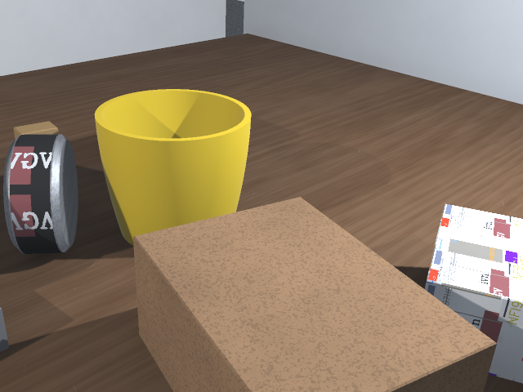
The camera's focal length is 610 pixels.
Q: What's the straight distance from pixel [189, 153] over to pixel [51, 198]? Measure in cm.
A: Roughly 9.4 centimeters.
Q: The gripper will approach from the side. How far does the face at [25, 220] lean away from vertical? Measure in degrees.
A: Roughly 2 deg.
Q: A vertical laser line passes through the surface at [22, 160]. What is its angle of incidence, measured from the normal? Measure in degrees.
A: Roughly 31 deg.
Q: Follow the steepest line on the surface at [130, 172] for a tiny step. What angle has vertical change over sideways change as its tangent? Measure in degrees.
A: Roughly 85 deg.
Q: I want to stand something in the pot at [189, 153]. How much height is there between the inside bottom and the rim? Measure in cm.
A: Roughly 8.7 centimeters.
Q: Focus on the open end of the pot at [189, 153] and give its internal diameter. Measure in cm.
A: Roughly 10.4 centimeters.
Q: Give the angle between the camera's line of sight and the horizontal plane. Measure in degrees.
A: Roughly 27 deg.
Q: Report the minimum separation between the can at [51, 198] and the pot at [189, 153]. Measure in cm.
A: Roughly 2.1 centimeters.
